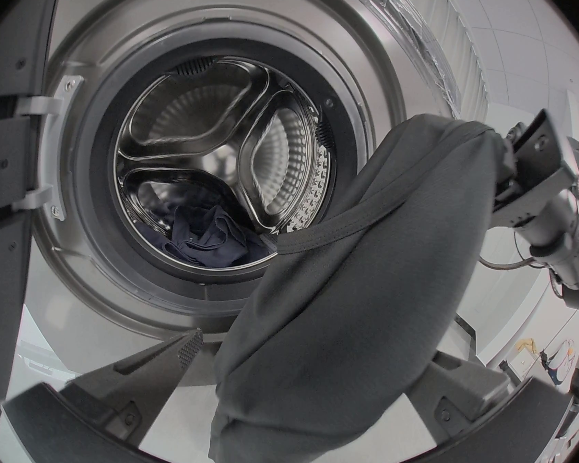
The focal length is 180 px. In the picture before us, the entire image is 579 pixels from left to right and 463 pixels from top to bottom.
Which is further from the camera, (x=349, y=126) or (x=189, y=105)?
(x=189, y=105)

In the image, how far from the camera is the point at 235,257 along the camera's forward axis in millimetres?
345

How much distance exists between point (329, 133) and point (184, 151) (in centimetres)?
31.4

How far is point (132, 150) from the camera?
0.299 metres

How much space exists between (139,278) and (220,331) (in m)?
0.149

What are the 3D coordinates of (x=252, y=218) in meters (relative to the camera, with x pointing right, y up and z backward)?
(-0.104, 0.038, -0.502)

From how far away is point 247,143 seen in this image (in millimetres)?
390

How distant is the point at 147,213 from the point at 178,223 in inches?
4.97

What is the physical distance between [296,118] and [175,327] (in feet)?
1.732

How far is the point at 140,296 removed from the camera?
16.1cm

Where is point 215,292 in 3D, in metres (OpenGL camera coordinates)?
(-0.107, -0.088, -0.236)

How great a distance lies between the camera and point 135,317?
0.559 ft

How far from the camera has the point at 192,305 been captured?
20.0 centimetres

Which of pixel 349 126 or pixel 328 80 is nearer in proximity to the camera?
pixel 328 80

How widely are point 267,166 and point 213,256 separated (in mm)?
271

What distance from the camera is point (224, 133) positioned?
1.165ft

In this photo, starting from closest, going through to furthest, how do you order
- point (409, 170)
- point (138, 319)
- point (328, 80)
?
point (409, 170) → point (328, 80) → point (138, 319)

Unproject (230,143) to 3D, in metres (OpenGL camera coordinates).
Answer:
(-0.132, 0.202, -0.372)

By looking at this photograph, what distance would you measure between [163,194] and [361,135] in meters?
0.447

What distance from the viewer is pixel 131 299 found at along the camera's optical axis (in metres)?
0.158

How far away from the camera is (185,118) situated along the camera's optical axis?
1.054 feet

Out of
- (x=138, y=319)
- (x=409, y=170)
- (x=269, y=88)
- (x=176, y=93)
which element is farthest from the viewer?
(x=269, y=88)

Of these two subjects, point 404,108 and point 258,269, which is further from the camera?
point 258,269
